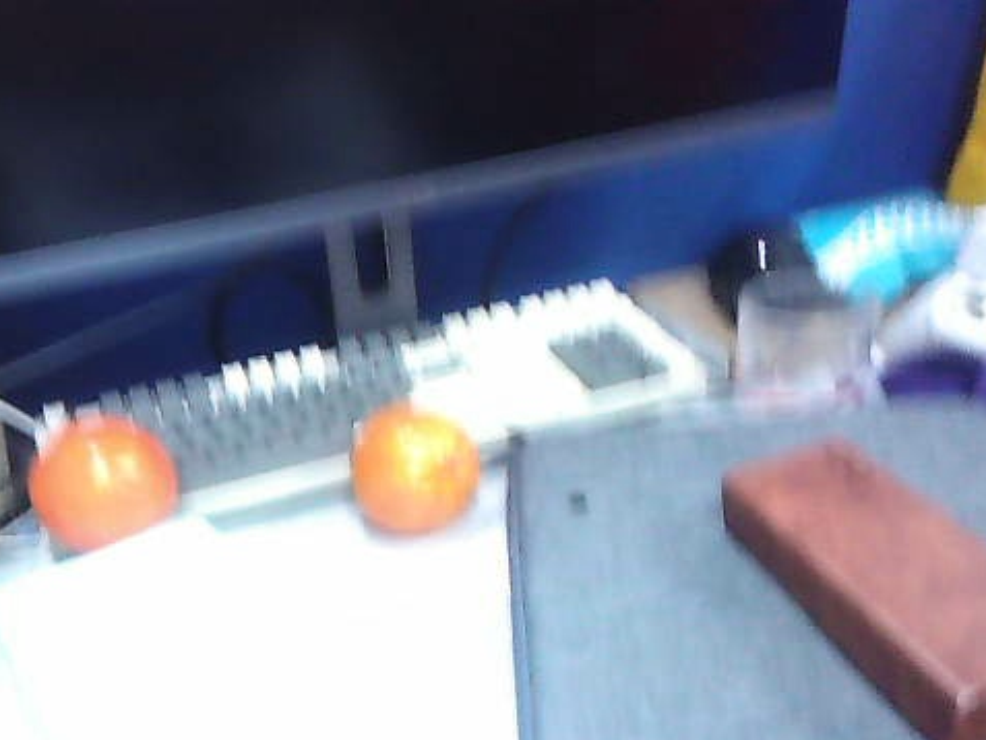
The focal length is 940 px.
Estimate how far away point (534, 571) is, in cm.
46.2
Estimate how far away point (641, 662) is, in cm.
40.4
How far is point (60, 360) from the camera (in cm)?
66.6
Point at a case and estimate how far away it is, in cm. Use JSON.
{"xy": [873, 586], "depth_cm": 37.1}
